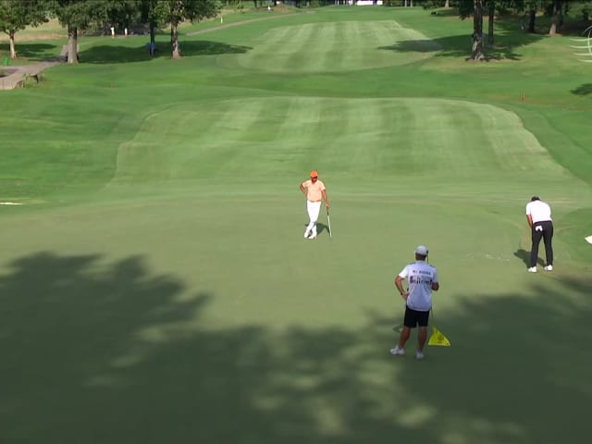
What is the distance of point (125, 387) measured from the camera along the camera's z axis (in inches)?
480

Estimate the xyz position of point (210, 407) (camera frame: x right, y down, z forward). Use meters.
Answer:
(-1.23, 2.67, 11.48)

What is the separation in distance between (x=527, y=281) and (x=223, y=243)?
7.83 metres

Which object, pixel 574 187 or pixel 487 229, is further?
pixel 574 187

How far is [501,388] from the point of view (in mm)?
12342

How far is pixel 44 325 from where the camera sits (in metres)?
15.0

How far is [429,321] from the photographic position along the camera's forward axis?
15.7 metres

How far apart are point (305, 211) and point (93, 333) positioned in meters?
12.3

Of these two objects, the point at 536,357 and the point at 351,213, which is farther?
the point at 351,213

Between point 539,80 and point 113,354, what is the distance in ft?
200

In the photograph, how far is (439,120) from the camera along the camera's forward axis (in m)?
46.2

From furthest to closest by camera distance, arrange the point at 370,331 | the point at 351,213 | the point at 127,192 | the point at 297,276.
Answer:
the point at 127,192 > the point at 351,213 > the point at 297,276 > the point at 370,331

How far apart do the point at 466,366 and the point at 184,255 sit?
29.6 ft

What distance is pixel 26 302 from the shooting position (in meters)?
16.4

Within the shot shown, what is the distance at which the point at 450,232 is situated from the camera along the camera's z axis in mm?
22850

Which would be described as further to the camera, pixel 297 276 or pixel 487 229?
pixel 487 229

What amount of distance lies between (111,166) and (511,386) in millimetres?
27875

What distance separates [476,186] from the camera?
32.3 metres

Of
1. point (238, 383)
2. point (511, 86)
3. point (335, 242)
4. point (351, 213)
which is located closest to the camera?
point (238, 383)

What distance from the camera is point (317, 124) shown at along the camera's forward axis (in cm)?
4594

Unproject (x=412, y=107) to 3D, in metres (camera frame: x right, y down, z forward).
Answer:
(7.27, -7.17, 50.37)

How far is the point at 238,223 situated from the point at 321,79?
48837 mm

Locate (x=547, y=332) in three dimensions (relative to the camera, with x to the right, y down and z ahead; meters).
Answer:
(4.65, 2.05, 14.97)
